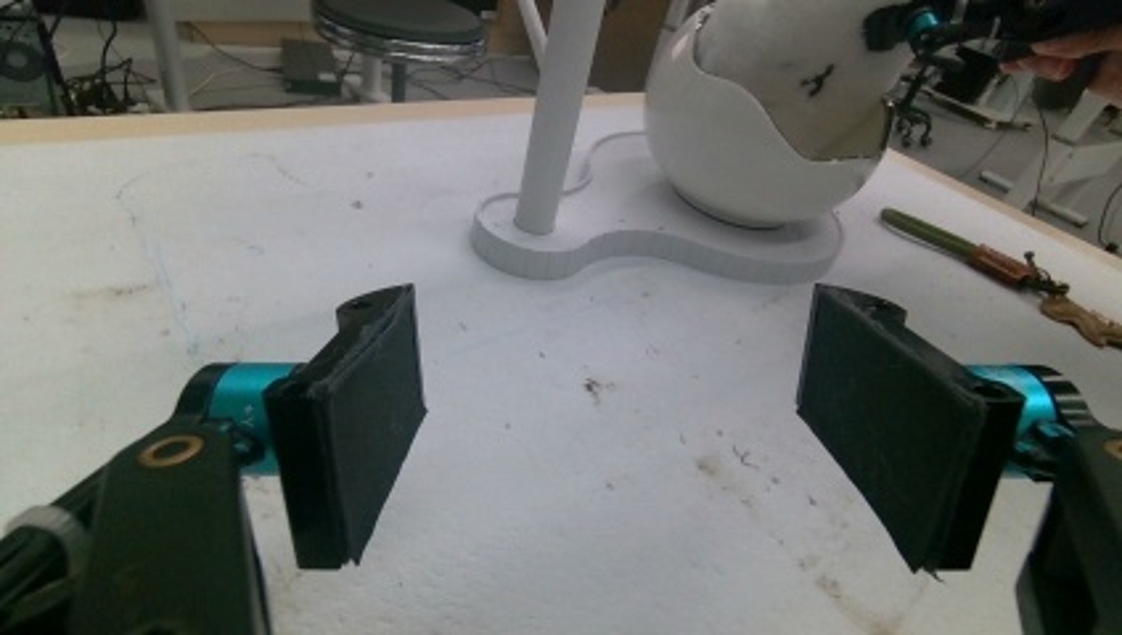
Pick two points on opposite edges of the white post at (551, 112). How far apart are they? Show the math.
True size ≈ 1.9 cm
Opposite edges: (534, 109), (578, 119)
Size in pixels = √((578 − 534)² + (119 − 109)²) = 45 px
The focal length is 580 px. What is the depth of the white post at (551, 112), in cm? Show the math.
Depth = focal length × true size ÷ size in pixels = 580 × 1.9 ÷ 45 = 24.5 cm
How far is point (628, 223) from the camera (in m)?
0.309
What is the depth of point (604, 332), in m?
0.253
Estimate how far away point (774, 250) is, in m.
0.322
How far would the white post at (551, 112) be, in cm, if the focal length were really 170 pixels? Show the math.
Depth = focal length × true size ÷ size in pixels = 170 × 1.9 ÷ 45 = 7.2 cm
